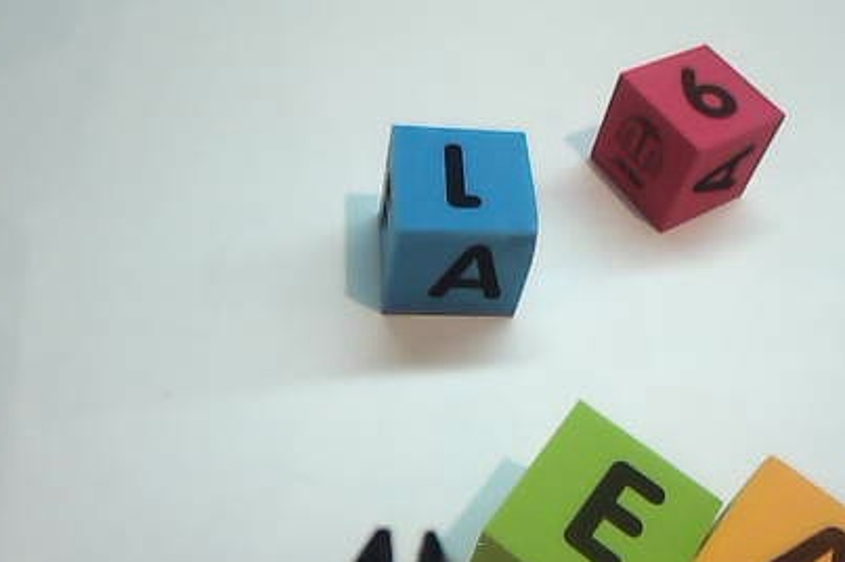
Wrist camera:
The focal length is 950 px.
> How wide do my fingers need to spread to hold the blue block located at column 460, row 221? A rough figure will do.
Around 5 cm.
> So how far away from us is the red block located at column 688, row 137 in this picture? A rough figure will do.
Around 37 cm.
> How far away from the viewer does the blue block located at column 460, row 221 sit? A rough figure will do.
Around 32 cm.
